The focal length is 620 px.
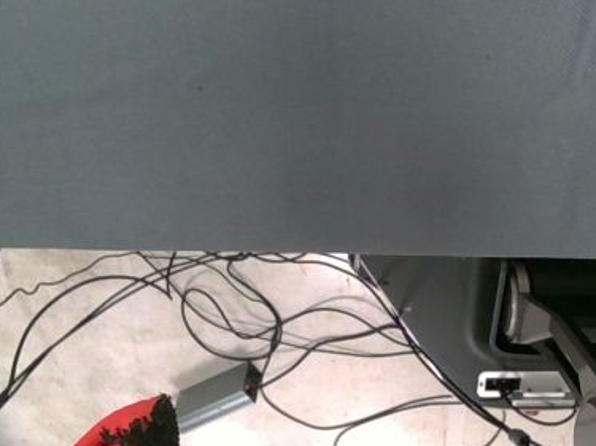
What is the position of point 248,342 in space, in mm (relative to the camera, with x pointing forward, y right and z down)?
(1393, -108, 268)

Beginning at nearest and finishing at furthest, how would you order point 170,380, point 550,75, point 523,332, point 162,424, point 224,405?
point 162,424, point 550,75, point 523,332, point 224,405, point 170,380

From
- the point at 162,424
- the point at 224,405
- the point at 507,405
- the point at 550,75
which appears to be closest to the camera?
the point at 162,424

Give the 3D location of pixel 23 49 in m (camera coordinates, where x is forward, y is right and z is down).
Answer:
(0.216, -0.087, -0.055)

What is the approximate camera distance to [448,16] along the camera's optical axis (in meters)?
0.20

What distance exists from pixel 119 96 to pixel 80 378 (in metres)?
1.41

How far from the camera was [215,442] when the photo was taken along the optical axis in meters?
1.57

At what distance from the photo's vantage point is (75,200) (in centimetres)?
24.0

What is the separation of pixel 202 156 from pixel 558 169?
128mm

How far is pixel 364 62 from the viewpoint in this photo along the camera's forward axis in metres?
0.21

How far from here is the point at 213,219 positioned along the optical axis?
9.42 inches

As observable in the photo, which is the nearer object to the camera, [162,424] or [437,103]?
[162,424]

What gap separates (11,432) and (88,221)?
1591 mm

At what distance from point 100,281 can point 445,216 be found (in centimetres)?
120.8

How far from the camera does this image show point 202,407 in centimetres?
138.8

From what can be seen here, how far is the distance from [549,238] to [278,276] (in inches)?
42.54

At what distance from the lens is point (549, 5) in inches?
7.56

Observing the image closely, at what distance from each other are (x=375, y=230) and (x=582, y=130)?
0.08m

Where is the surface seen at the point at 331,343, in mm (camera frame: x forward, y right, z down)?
(1373, 76, 271)

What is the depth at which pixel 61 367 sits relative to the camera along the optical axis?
1.48 metres

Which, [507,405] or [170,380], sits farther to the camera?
[170,380]

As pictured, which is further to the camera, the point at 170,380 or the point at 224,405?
the point at 170,380

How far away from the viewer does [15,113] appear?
0.23 m
